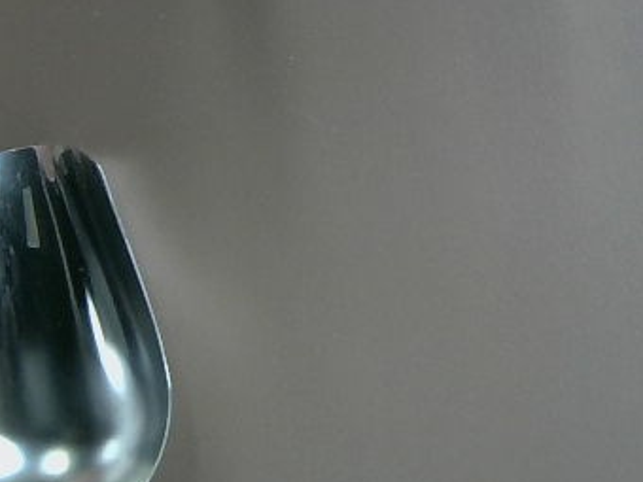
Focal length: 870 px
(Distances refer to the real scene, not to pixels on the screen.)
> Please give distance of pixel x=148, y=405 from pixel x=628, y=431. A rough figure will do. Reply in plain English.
Just about 19 cm.
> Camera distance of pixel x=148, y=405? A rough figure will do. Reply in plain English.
33 cm or so.
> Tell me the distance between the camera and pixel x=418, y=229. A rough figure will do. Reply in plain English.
It's roughly 35 cm from the lens.
